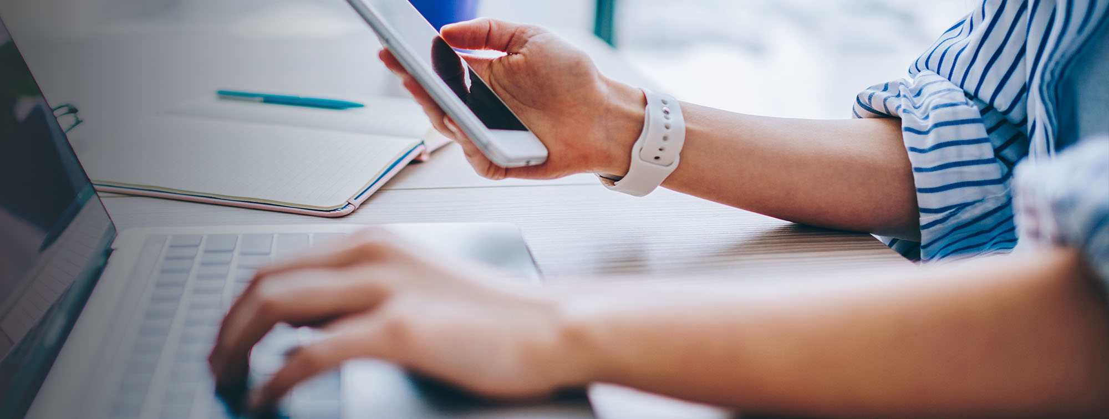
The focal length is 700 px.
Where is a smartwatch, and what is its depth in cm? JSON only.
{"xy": [652, 147], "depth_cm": 41.4}
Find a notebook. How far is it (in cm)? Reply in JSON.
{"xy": [263, 154], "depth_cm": 46.9}
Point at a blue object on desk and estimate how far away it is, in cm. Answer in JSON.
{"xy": [286, 100], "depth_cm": 57.2}
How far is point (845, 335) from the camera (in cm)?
23.4
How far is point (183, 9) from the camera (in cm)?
66.5
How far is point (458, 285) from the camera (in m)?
0.249
